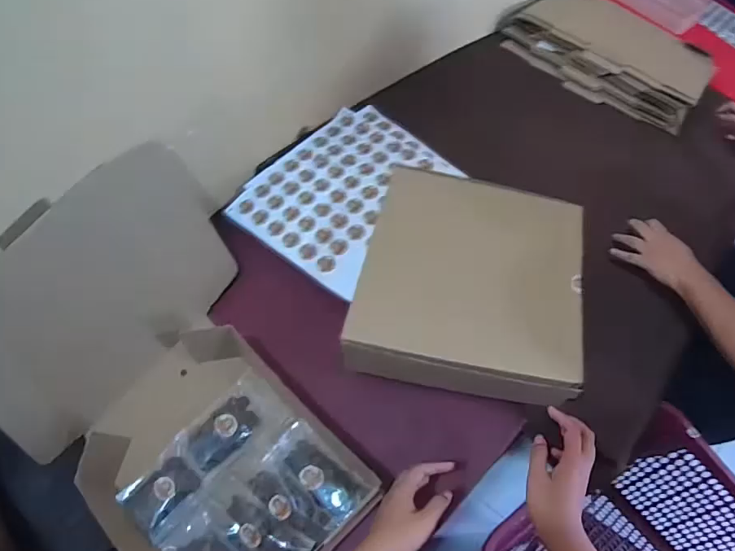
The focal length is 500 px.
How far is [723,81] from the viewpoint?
3.547 feet

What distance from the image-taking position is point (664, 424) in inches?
26.02

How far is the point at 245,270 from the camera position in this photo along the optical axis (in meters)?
0.823

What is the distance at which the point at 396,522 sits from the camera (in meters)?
0.459

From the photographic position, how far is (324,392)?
72.7cm

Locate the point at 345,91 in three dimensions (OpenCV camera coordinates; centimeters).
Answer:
(-5.7, -38.1, 99.9)

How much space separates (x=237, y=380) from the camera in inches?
29.21

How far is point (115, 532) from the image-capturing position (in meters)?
0.597

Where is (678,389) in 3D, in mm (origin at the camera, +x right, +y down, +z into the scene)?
(483, 185, 663)

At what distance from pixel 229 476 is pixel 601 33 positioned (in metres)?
1.209

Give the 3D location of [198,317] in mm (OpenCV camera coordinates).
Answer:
(-286, 68, 799)

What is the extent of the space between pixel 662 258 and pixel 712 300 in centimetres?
12.9

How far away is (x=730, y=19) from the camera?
1372mm

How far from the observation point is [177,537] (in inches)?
22.74

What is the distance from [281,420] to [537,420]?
0.376 meters
